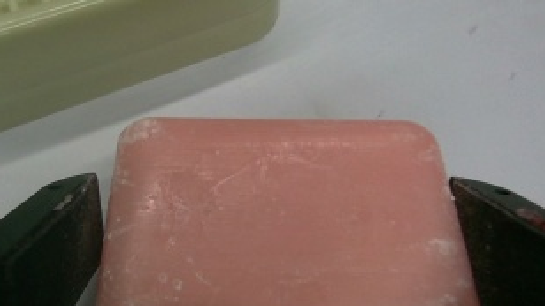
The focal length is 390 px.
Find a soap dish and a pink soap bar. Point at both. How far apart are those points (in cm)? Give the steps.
Soap dish: pixel (4, 38), depth ~ 9.6 cm
Pink soap bar: pixel (285, 252), depth ~ 7.1 cm
Gap in the image plane ~ 8.3 cm
Depth gap = 9.6 - 7.1 = 2.5 cm
Straight-line distance = sqrt(gap in the image plane**2 + depth gap**2) = sqrt(8.3**2 + 2.5**2) = 8.7 cm
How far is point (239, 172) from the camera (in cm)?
7.7
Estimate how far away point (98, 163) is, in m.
0.12
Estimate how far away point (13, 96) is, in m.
0.11
